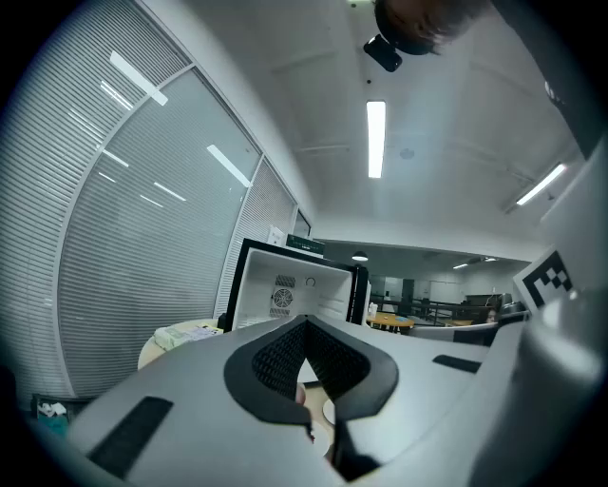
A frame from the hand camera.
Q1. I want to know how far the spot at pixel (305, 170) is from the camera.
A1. Roughly 2513 millimetres from the viewpoint.

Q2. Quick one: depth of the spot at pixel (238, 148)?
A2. Maybe 1141 millimetres.

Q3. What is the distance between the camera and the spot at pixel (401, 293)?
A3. 3822 millimetres from the camera.

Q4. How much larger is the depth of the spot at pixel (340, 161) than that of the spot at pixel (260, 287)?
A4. 1778 millimetres, approximately.

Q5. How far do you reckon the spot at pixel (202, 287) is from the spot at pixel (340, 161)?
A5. About 2742 millimetres.

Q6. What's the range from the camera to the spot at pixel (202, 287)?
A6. I'd say 949 millimetres.

